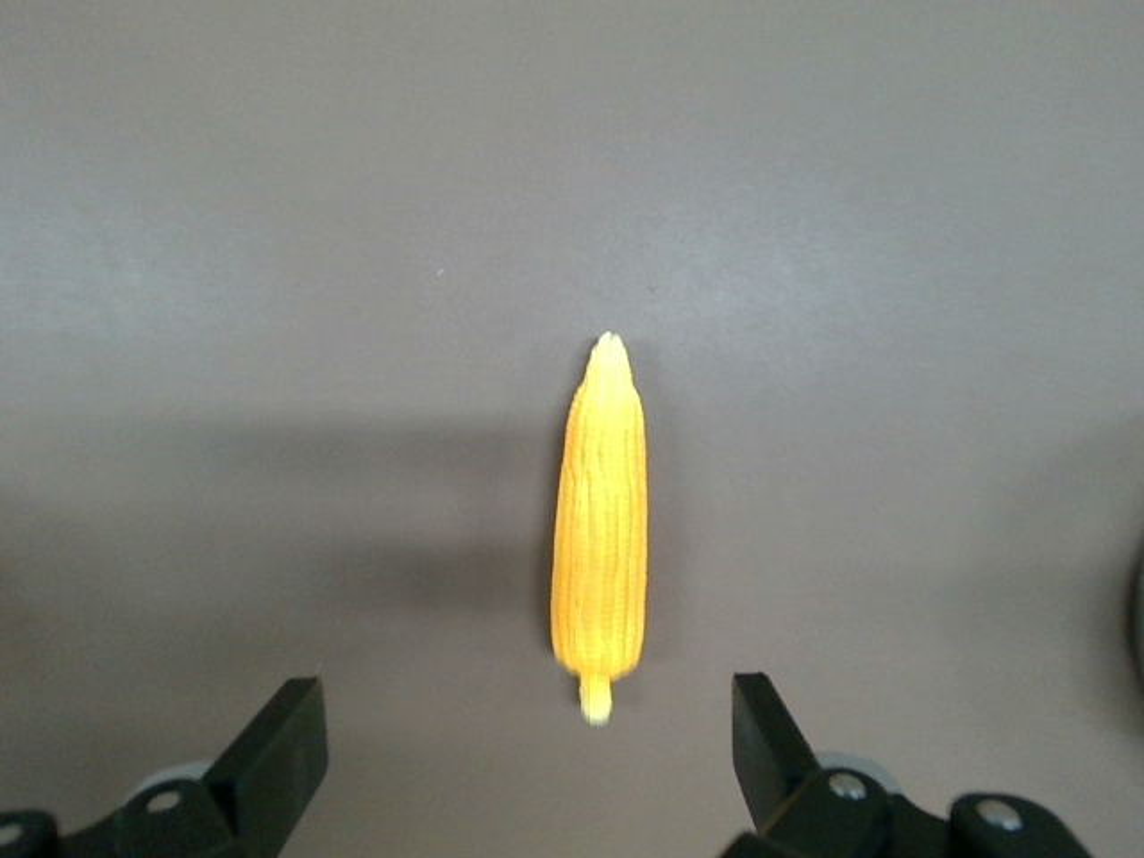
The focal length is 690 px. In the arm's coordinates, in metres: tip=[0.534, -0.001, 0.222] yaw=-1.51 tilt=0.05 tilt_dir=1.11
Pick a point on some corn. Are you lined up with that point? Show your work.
Corn: pixel (603, 510)
Going straight down, the gripper lands at: (565, 518)
Gap right in the picture ~ 0.018 m
Gap up in the picture ~ 0.006 m
Picture right, in the arm's axes = (cos(yaw), sin(yaw)) = (cos(-1.51), sin(-1.51)) = (0.061, -0.998)
Picture up, in the arm's axes = (-sin(yaw), cos(yaw)) = (0.998, 0.061)
Move = gap right * picture right + gap up * picture up = 0.018 * (0.061, -0.998) + 0.006 * (0.998, 0.061) = (0.007, -0.018) m
Goal = tip + move = (0.534, -0.001) + (0.007, -0.018) = (0.541, -0.019) m
Length of the move = sqrt(0.007**2 + (-0.018)**2) = 0.019 m
Lined up (within 0.02 m)? 0.019 < 0.02, so yes
